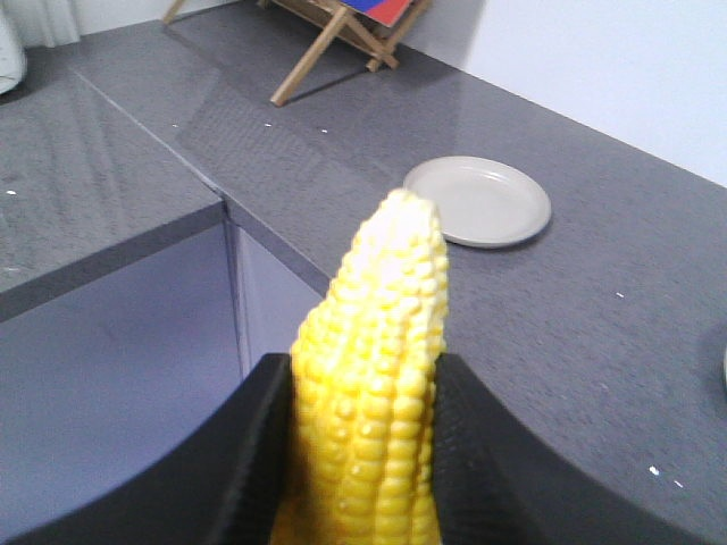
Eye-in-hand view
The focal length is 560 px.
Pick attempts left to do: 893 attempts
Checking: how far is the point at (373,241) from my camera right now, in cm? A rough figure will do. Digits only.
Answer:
11
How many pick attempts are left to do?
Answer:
There are 893 attempts left to do.
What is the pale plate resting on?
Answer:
The pale plate is resting on the dark speckled countertop.
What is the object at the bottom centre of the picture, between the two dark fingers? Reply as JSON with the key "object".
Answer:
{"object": "corn"}
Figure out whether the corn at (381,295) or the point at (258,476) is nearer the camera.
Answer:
point at (258,476)
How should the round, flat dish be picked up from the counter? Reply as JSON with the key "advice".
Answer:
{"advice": "Grip it gently by the rim, keep it level while lifting, and avoid knocking it against the hard counter."}
